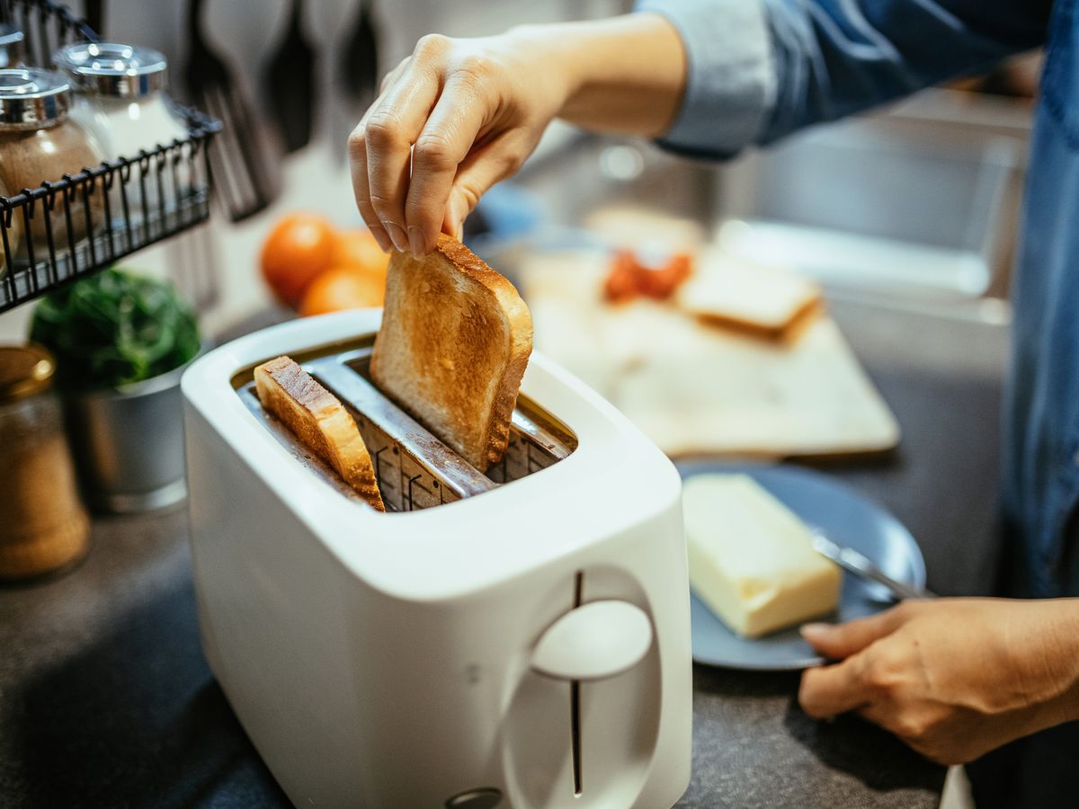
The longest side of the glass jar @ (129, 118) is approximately 9.5 centimetres.
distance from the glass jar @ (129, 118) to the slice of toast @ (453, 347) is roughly 22.1 centimetres
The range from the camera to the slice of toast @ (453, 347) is 68.9 centimetres.
